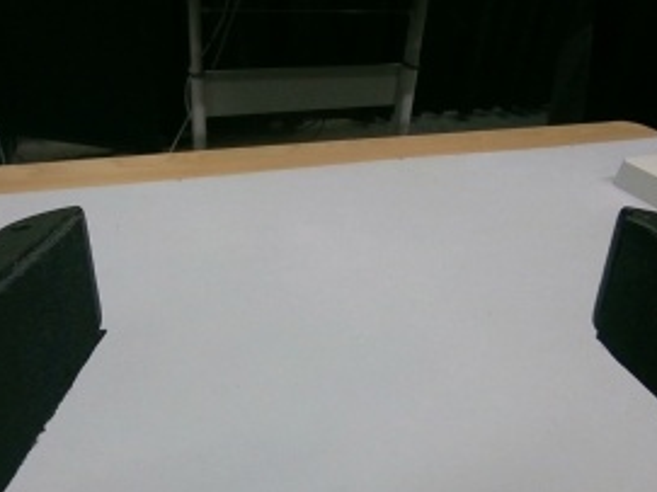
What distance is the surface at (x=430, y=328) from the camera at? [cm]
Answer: roughly 29.1 cm
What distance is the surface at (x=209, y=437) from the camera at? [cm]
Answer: roughly 21.8 cm
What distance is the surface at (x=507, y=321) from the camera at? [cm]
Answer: roughly 30.2 cm
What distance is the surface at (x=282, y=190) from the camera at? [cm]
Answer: roughly 42.4 cm
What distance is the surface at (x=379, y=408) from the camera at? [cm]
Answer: roughly 24.0 cm
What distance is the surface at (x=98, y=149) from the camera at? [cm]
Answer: roughly 194.9 cm
